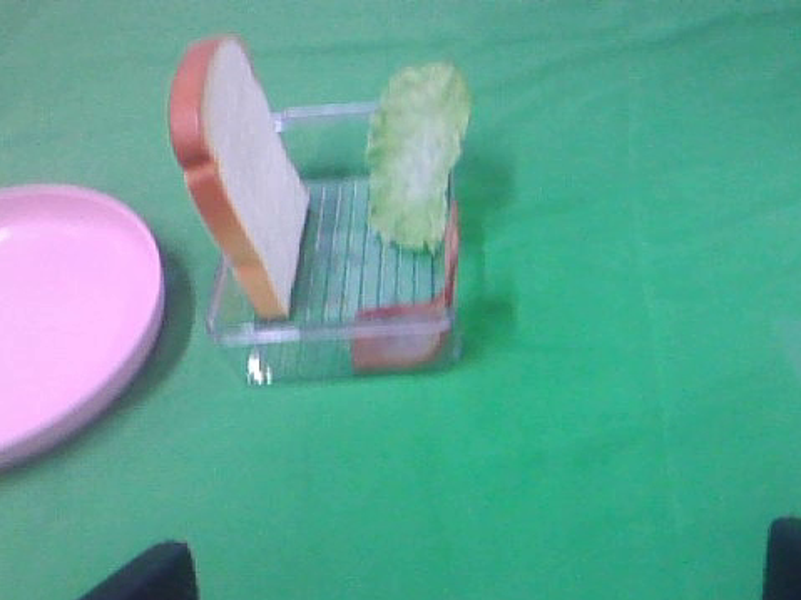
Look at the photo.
Is the bread slice farther from the gripper's fingertips than 500 mm, taking the shortest straight path? Write 1 for yes and 0 for no.

0

How do I get the bread slice near (251, 196) to the location of the tray near (365, 276)? Answer in camera directions: left/right, up/down, forward/back.

right: 55 mm; down: 37 mm; forward: 57 mm

